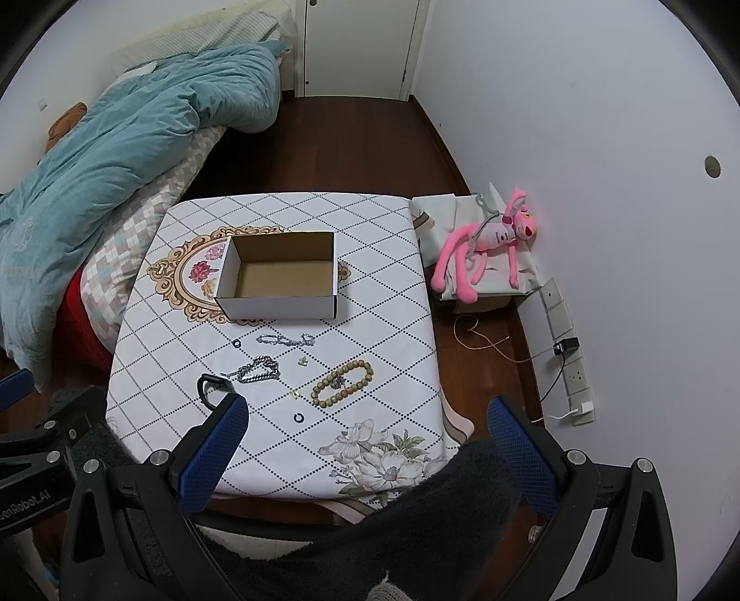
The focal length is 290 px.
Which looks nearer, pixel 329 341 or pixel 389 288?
pixel 329 341

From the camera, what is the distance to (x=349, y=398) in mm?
389

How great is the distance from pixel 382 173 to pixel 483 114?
1.951 ft

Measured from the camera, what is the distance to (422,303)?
1.552 feet

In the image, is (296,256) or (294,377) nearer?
(294,377)

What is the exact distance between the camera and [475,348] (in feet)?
3.052

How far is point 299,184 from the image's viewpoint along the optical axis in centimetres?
122.4

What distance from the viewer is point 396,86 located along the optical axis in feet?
5.735

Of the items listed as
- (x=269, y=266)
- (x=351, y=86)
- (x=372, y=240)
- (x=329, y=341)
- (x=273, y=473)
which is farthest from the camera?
(x=351, y=86)

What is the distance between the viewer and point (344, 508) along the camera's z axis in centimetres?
35.5

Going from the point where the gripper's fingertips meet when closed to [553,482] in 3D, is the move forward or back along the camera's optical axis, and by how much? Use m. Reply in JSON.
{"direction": "back", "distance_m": 0.073}

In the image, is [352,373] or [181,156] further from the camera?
[181,156]

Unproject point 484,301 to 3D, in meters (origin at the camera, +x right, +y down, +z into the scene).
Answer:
(0.375, -0.040, 0.869)

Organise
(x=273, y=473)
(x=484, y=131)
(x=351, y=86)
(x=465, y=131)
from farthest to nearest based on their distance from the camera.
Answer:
(x=351, y=86) → (x=465, y=131) → (x=484, y=131) → (x=273, y=473)

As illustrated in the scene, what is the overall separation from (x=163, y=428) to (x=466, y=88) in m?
1.676

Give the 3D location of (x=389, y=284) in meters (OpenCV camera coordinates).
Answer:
(0.036, -0.051, 0.483)

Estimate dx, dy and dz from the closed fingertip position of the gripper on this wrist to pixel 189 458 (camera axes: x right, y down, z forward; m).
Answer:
(-0.054, 0.006, -0.065)

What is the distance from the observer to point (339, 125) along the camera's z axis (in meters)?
1.546

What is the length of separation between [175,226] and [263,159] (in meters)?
1.042

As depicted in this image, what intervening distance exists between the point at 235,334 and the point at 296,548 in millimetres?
338

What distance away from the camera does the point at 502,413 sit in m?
0.097

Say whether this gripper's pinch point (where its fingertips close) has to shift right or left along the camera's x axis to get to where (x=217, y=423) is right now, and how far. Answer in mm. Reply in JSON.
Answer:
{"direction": "left", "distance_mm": 53}

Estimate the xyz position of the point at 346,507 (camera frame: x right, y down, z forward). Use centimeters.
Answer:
(-3.3, 28.8, 35.3)

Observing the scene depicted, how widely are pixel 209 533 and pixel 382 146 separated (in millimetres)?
1785

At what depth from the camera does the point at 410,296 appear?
0.476 meters

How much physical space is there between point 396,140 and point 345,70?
2.913ft

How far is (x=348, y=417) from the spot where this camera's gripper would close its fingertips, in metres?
0.271
